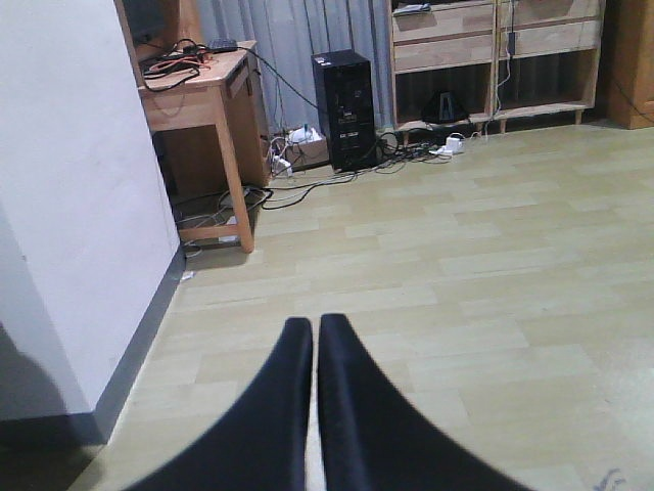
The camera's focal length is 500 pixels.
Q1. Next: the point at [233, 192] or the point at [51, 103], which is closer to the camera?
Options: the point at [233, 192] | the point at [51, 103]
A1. the point at [51, 103]

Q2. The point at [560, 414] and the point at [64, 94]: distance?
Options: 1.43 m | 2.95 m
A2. 1.43 m

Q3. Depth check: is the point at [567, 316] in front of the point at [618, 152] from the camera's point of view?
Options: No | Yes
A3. Yes

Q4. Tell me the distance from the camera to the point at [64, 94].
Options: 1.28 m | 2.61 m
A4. 1.28 m

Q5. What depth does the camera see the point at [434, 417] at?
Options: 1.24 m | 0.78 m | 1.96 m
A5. 1.24 m

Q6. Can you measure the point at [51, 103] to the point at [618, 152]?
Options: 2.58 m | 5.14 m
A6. 2.58 m

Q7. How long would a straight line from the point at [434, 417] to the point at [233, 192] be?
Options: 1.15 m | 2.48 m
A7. 1.15 m

